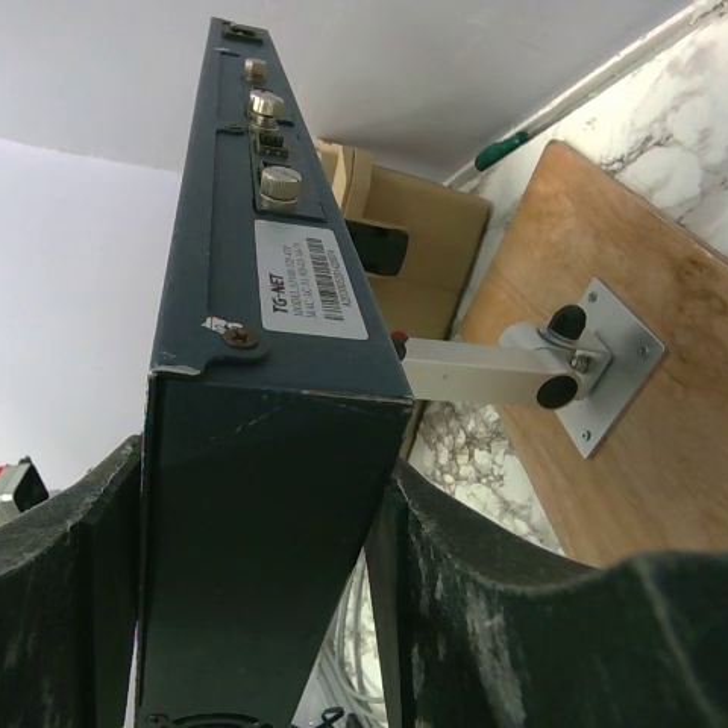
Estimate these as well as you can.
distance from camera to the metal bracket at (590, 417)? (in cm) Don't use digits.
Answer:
forty-three centimetres
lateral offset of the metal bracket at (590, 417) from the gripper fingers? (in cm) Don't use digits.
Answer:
right by twenty-three centimetres
